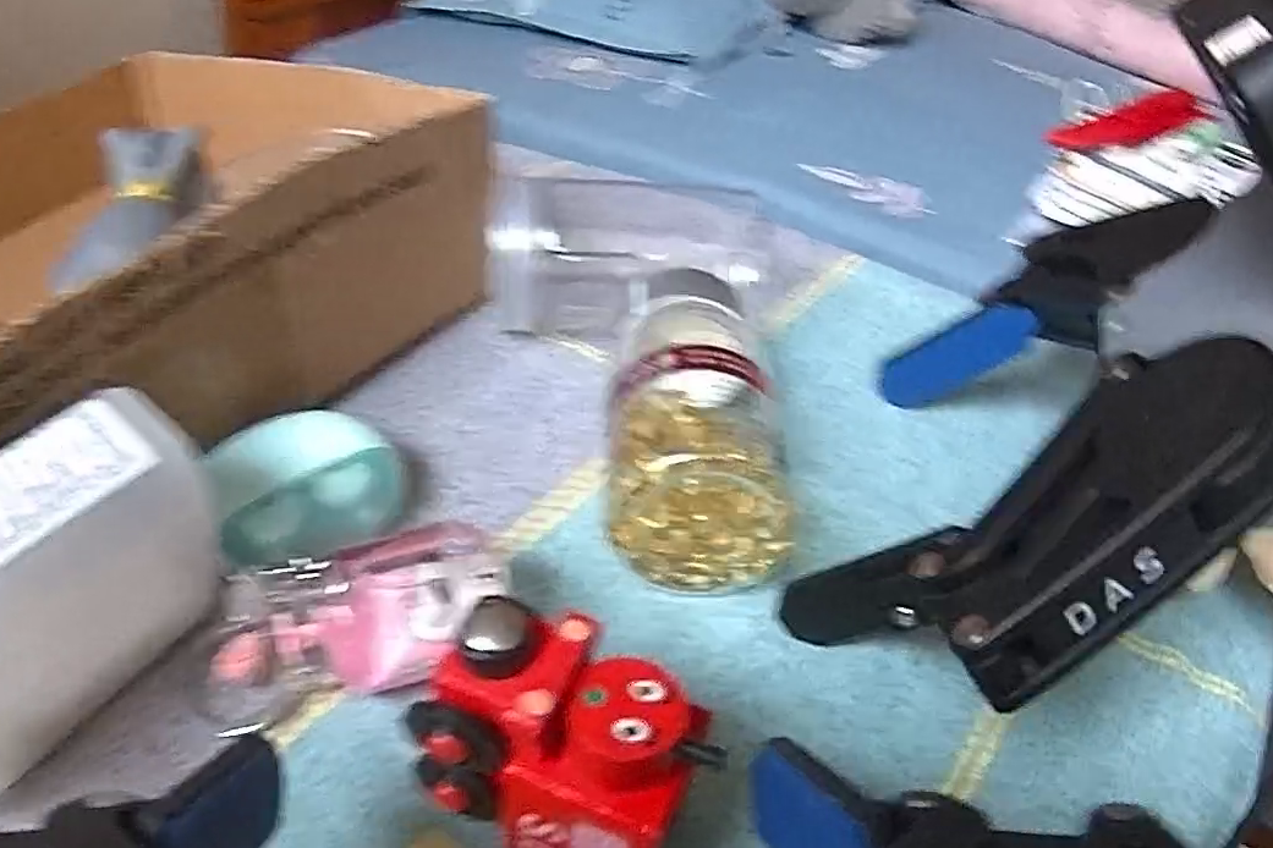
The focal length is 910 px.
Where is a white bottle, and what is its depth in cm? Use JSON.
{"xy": [12, 599], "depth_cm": 15.6}
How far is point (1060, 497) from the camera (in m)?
0.161
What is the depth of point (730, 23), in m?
0.935
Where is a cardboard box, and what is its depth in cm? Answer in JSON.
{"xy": [338, 241], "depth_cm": 24.8}
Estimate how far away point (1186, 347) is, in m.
0.149
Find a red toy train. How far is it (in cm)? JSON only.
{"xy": [582, 753], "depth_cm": 14.1}
